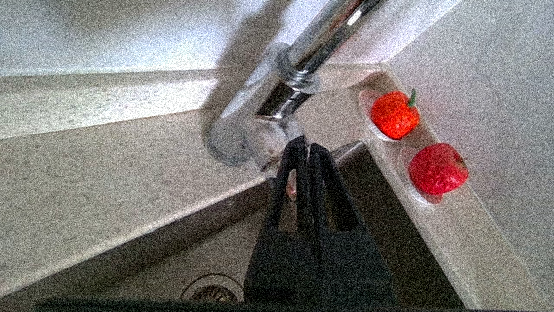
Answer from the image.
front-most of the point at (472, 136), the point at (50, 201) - the point at (50, 201)
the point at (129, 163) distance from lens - 8 inches
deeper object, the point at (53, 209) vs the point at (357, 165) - the point at (357, 165)
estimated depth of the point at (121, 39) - 7 inches
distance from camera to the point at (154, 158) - 9 inches
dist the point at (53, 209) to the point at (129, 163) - 2 inches
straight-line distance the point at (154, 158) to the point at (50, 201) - 3 inches
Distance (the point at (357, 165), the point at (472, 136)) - 8 inches
